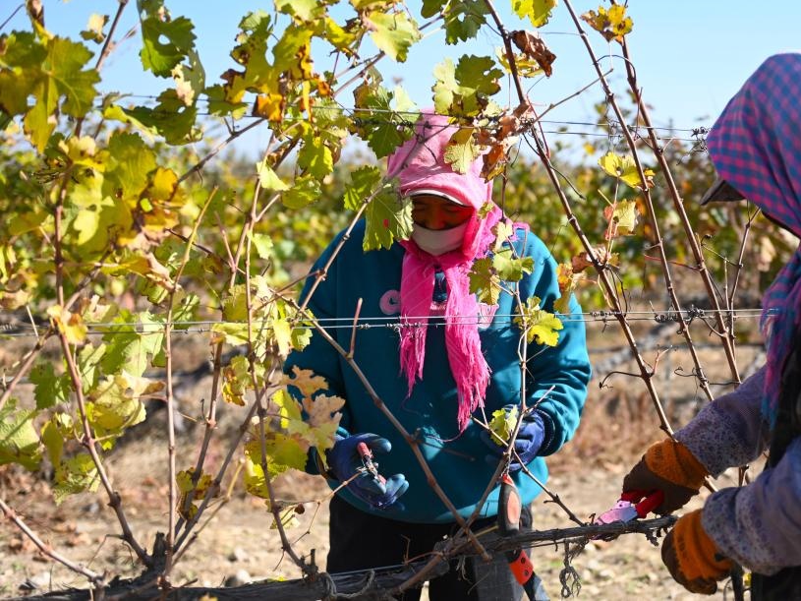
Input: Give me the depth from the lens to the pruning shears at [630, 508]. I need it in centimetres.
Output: 232.1 cm
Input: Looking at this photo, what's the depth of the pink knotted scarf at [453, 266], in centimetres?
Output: 262.3 cm
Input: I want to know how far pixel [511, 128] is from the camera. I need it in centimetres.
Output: 230.9 cm
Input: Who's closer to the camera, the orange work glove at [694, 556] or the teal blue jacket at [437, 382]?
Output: the orange work glove
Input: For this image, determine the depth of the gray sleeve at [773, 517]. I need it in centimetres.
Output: 187.9 cm
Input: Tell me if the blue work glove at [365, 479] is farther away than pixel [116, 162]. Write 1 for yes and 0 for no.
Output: 1
